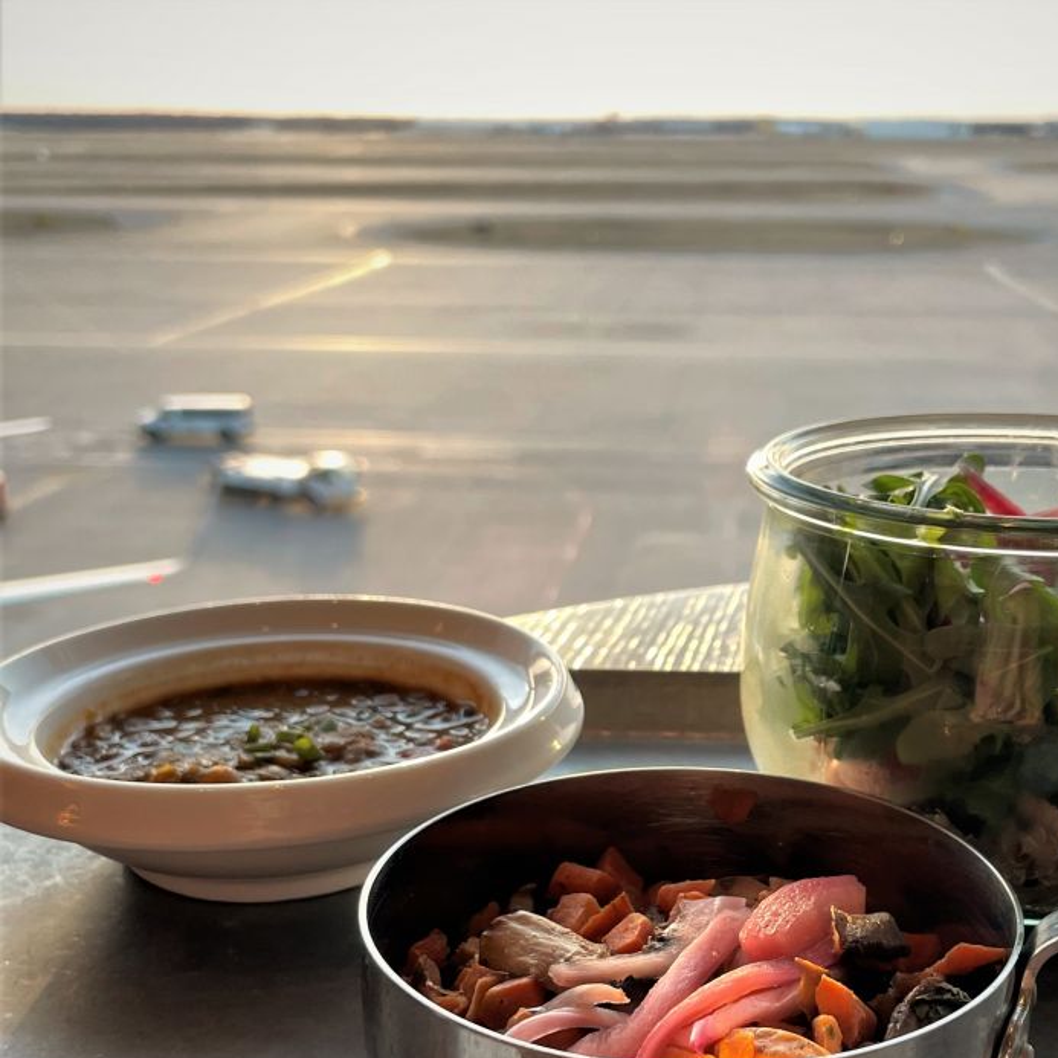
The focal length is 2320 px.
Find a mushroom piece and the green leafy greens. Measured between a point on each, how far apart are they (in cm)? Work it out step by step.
Mushroom piece: pixel (533, 945), depth ~ 40.8 cm
Green leafy greens: pixel (1023, 657), depth ~ 42.8 cm
Gap in the image plane ~ 10.3 cm
Depth gap = 42.8 - 40.8 = 2.0 cm
Total distance = sqrt(gap in the image plane**2 + depth gap**2) = sqrt(10.3**2 + 2.0**2) = 10.5 cm
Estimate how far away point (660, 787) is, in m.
0.44
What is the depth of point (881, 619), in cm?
44.0
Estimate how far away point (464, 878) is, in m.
0.44
